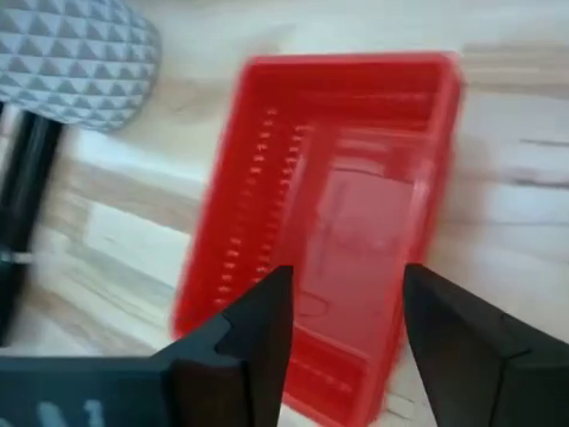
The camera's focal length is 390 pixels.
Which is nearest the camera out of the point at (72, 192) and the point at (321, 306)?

The point at (321, 306)

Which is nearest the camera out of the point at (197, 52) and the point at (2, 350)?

The point at (197, 52)

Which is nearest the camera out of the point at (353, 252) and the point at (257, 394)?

The point at (257, 394)

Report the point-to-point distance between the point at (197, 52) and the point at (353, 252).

25.7 centimeters

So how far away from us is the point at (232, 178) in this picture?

22.5 centimeters

